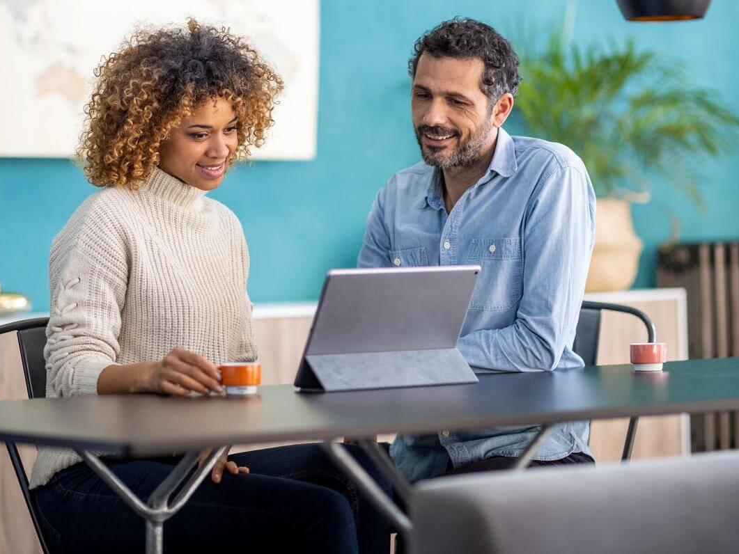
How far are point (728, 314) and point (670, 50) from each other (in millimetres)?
1037

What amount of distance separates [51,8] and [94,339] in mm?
1977

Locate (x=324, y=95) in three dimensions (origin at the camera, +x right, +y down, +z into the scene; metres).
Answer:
(-0.15, -0.61, 4.28)

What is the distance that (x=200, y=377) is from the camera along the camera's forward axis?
6.25 feet

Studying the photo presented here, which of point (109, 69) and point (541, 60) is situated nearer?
point (109, 69)

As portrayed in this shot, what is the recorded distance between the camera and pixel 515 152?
8.36 ft

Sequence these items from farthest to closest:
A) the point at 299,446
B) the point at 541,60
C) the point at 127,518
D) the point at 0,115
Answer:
the point at 541,60
the point at 0,115
the point at 299,446
the point at 127,518

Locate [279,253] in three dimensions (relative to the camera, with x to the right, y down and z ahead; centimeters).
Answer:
(-30, -8, 422)

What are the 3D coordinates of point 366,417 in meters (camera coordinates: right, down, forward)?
(0.00, 0.18, 1.59)

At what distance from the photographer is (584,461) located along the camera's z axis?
2322 millimetres

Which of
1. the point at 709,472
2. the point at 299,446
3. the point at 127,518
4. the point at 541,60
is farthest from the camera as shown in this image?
the point at 541,60

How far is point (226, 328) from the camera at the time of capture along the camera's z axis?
7.68 ft

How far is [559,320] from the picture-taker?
7.62 feet

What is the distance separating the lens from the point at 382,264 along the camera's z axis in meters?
2.68

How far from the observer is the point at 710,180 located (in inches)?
195

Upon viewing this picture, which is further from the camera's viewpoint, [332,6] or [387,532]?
[332,6]

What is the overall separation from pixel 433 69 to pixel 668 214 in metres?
2.56

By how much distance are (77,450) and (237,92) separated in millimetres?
1046

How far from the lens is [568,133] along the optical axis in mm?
4429

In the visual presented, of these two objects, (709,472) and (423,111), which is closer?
(709,472)

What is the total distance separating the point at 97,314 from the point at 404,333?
0.52m

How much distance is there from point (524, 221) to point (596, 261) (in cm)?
191

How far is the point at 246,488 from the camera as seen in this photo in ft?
6.51
